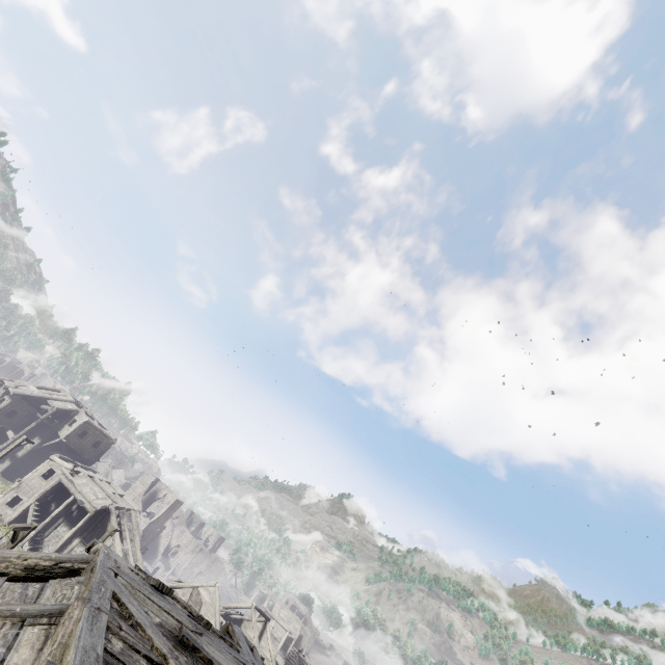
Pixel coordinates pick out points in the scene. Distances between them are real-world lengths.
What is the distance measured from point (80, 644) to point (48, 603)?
1476 millimetres

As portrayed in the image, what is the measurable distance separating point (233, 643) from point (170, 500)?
178 ft

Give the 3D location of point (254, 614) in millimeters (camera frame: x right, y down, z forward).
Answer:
(-8811, 31684, 37344)

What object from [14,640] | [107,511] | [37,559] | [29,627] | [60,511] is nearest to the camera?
[14,640]

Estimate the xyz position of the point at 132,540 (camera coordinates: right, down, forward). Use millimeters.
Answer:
(-20961, 21832, 34844)

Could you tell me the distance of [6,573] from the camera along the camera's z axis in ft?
20.9

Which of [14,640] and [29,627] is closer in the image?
[14,640]

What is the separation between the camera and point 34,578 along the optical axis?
655cm

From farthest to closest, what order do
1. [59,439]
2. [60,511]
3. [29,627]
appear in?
[59,439] → [60,511] → [29,627]

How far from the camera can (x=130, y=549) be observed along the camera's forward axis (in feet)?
105

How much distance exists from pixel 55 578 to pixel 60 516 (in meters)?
32.6

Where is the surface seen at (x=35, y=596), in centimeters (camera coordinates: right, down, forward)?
(-480, 428, 538)

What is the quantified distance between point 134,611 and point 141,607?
70 cm

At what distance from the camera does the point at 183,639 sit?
250 inches

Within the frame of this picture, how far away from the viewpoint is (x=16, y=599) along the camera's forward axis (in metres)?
5.22

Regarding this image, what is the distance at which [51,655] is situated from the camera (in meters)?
4.15

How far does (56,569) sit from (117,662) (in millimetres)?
3232

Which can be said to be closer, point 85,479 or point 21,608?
point 21,608

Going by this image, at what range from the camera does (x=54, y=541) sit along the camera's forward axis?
29.2 m

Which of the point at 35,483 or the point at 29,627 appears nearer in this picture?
the point at 29,627

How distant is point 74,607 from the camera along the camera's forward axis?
497 centimetres

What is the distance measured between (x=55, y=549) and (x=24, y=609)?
32.1 meters

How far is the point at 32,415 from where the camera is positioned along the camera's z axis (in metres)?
38.5
